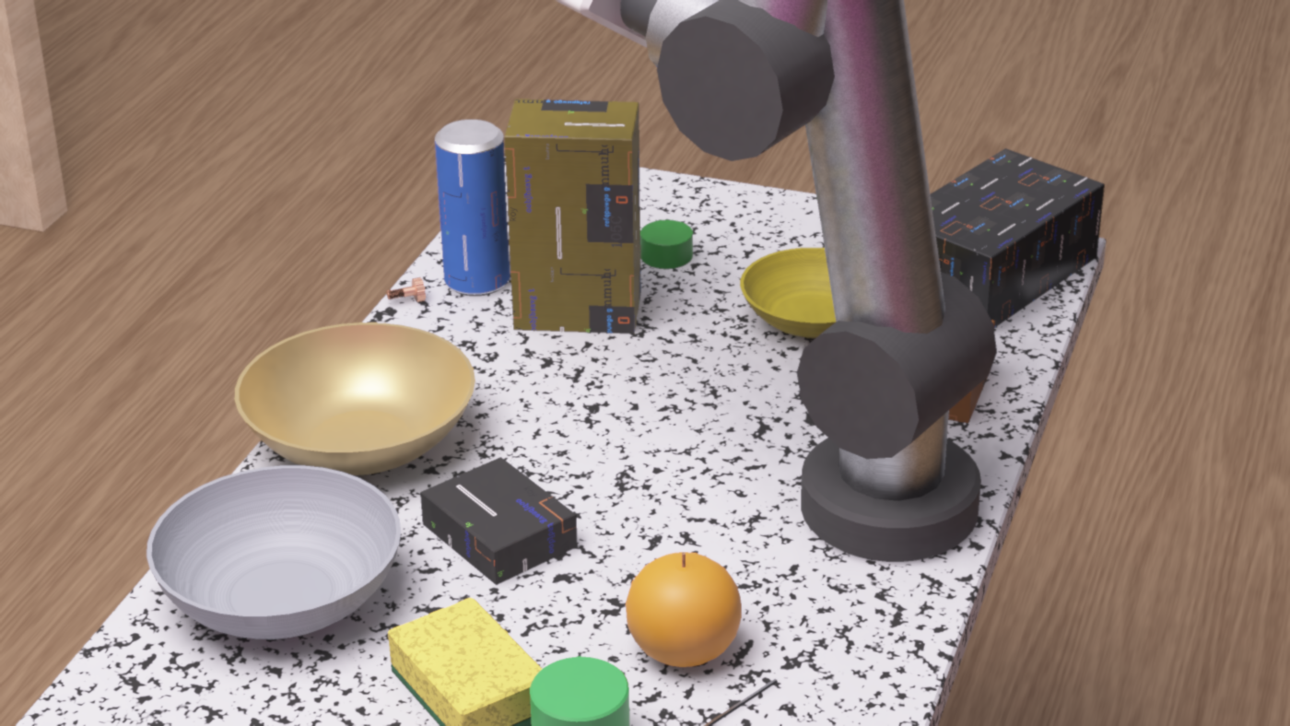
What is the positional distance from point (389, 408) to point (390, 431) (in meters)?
0.029

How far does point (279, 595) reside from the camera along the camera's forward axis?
60.12 inches

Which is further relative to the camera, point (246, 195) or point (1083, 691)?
point (246, 195)

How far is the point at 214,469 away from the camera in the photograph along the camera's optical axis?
283.9cm

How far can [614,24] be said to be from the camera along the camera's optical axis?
1.501 metres

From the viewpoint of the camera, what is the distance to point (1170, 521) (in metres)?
2.730

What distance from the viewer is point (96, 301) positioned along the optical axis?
3.180 meters

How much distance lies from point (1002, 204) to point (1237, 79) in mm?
2041

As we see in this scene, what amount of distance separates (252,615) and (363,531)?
136 millimetres

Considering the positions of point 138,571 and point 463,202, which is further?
point 138,571

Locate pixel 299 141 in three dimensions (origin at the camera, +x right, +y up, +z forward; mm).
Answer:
(-531, 340, 3582)

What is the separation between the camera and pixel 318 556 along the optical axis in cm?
156.1

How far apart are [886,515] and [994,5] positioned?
8.492ft

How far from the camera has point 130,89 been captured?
3.742 meters

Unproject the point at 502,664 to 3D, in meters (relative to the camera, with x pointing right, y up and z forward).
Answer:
(-0.087, -0.184, 1.420)

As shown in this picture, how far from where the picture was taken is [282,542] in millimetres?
1569

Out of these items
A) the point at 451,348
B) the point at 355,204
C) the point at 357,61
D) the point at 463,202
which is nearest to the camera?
the point at 451,348
